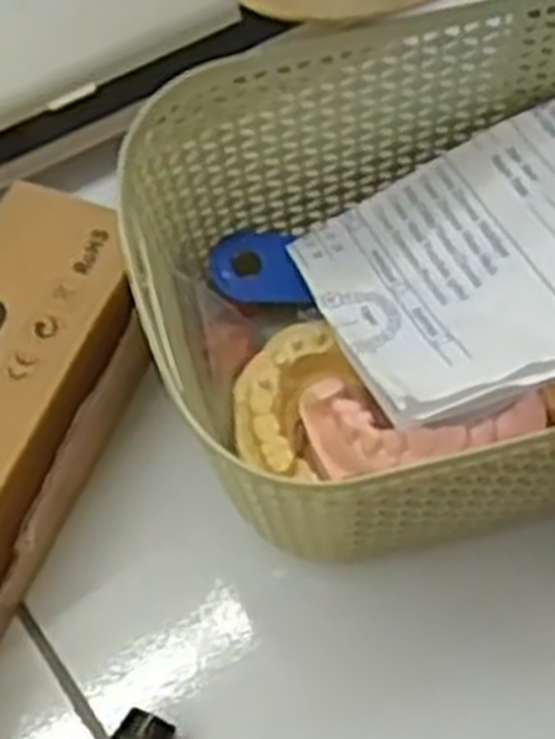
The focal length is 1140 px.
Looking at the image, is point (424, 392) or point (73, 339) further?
point (73, 339)

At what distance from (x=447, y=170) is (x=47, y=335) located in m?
0.119

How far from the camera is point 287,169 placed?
331mm

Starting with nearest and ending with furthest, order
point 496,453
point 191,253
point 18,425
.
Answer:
point 496,453, point 18,425, point 191,253

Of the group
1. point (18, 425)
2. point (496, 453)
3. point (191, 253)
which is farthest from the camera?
point (191, 253)

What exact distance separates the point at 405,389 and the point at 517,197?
0.072 m

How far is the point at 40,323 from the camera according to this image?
12.26 inches

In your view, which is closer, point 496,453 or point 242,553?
point 496,453

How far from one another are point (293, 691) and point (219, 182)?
14.1cm

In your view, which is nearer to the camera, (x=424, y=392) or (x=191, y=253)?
(x=424, y=392)

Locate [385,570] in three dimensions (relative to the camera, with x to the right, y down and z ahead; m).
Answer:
(0.029, 0.055, 0.307)

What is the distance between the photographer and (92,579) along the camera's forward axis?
1.039ft

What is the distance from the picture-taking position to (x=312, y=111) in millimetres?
314

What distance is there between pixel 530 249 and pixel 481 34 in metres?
0.060

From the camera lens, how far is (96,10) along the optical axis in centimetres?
33.9

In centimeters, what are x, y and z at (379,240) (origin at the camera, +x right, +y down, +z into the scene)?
(2.9, -3.6, 31.9)

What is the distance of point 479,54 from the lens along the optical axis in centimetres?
31.1

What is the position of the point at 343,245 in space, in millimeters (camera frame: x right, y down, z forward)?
(19, -35, 322)

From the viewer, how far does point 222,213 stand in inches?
13.23

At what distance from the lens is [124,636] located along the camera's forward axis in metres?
0.310

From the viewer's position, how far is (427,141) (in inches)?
13.18

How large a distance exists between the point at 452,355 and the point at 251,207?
90 millimetres

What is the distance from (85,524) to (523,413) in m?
0.125
